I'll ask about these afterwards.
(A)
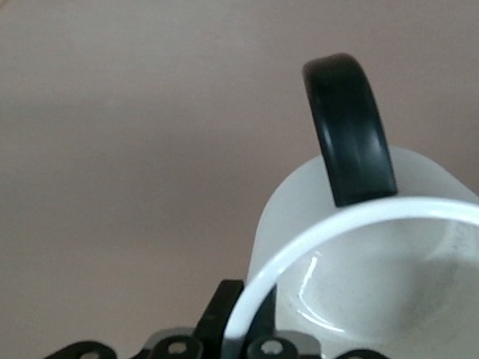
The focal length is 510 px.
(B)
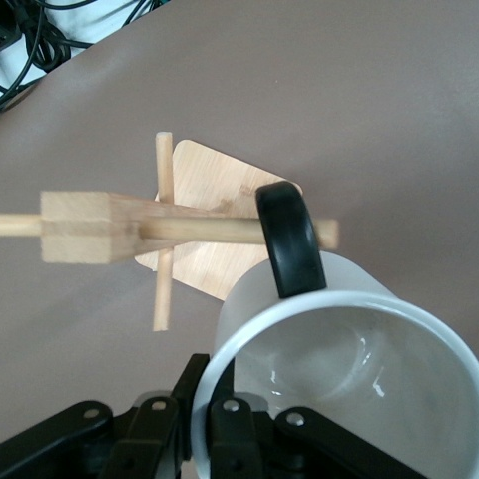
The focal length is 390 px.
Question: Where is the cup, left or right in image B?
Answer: Right

